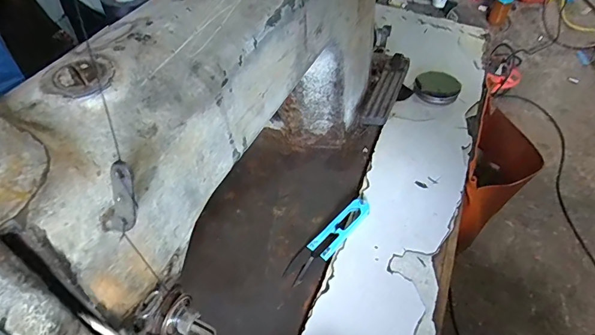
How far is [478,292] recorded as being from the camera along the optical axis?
3.646 feet

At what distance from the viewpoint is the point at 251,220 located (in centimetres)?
39.0

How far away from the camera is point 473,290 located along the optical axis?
1111mm

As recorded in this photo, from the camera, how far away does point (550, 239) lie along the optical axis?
4.077 feet

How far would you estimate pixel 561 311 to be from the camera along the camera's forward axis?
1097mm

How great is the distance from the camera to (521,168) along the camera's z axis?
536 mm

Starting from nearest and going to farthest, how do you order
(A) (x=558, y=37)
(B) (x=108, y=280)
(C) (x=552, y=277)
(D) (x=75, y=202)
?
(D) (x=75, y=202)
(B) (x=108, y=280)
(C) (x=552, y=277)
(A) (x=558, y=37)

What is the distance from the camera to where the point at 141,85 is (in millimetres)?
157

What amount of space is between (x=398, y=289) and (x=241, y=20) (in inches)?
9.91

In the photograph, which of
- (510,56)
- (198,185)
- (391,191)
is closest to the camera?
(198,185)

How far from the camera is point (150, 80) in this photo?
0.524 feet

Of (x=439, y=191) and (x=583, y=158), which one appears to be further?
(x=583, y=158)

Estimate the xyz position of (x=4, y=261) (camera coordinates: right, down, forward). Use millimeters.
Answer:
(-75, 24, 104)

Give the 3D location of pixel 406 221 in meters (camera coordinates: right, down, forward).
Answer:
(0.103, 0.050, 0.383)

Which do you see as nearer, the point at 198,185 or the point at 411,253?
the point at 198,185

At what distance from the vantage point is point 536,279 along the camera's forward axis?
3.812ft

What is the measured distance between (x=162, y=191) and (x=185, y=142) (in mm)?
22

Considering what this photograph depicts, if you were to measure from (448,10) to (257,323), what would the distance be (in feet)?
7.489

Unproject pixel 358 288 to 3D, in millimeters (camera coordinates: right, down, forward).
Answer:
(51, 101, 340)

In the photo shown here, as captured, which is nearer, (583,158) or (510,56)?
(583,158)

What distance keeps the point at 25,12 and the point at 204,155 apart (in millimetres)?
1958

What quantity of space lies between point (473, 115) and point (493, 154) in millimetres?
97

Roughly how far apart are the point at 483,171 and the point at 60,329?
54.5 cm
